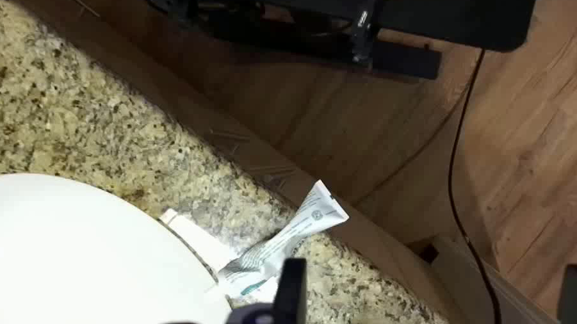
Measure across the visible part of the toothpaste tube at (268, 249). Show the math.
Physical size ~ 14.1 cm
Edge pixels: (221, 287), (333, 199)
Apparent size = sqrt((333 - 221)**2 + (287 - 199)**2) = 142 px
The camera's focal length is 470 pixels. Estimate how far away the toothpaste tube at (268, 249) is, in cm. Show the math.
Distance = focal length * physical size / apparent size = 470 * 14.1 / 142 = 46.7 cm
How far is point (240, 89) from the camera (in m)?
1.356
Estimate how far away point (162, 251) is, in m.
0.496
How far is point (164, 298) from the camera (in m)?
0.516
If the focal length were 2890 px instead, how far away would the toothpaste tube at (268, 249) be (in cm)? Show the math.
Distance = focal length * physical size / apparent size = 2890 * 14.1 / 142 = 287.0 cm
